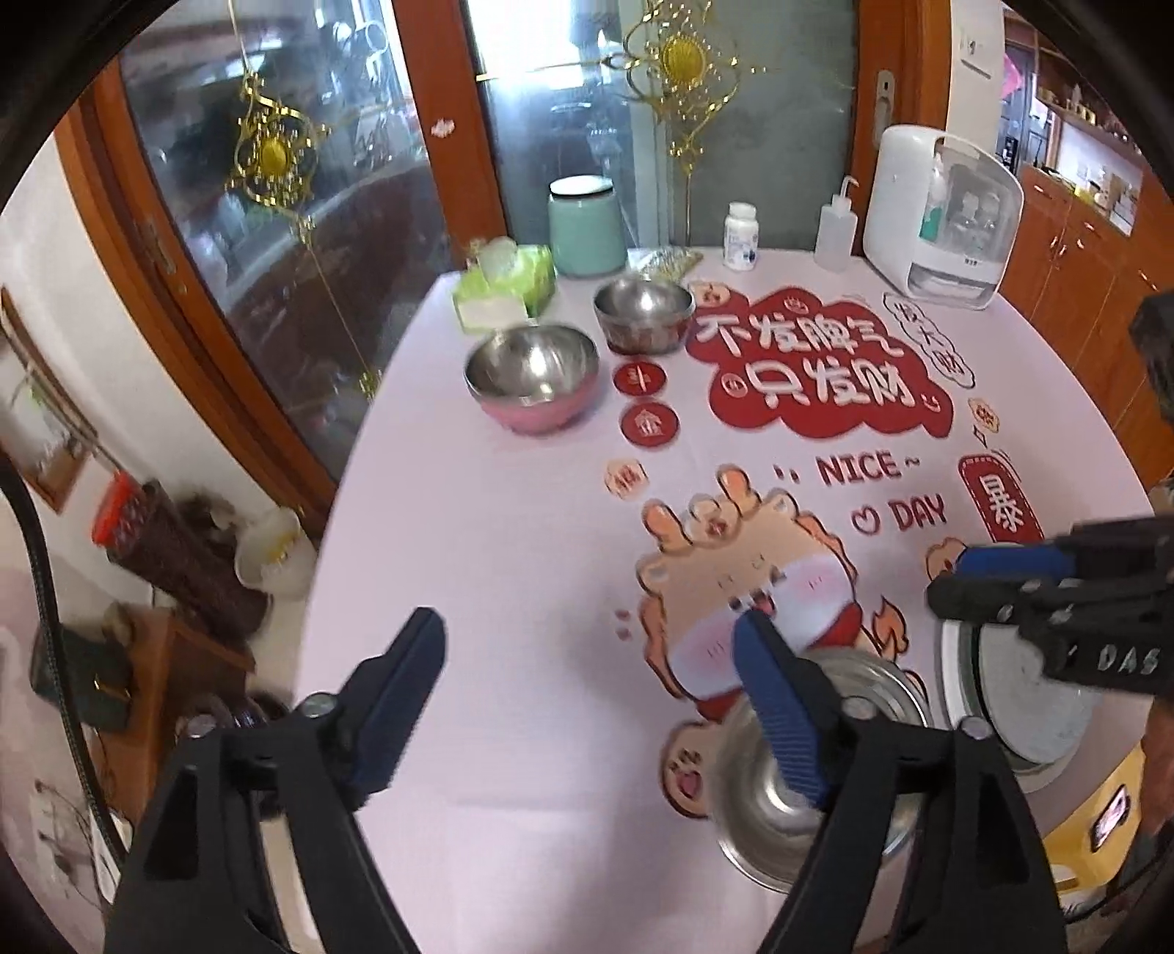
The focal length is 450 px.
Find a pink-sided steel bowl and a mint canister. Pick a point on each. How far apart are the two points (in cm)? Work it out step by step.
Pink-sided steel bowl: pixel (533, 382), depth ~ 42.5 cm
Mint canister: pixel (585, 224), depth ~ 53.5 cm
Offset in the image plane ~ 26.5 cm
Depth offset = 53.5 - 42.5 = 11.0 cm
Straight-line distance = sqrt(offset in the image plane**2 + depth offset**2) = sqrt(26.5**2 + 11.0**2) = 28.7 cm
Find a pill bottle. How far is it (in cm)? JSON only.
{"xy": [742, 235], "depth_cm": 54.2}
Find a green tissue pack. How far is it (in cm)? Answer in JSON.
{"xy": [507, 283], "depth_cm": 50.9}
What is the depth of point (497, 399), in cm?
36.7
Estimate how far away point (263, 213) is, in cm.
55.4
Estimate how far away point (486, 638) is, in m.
0.32
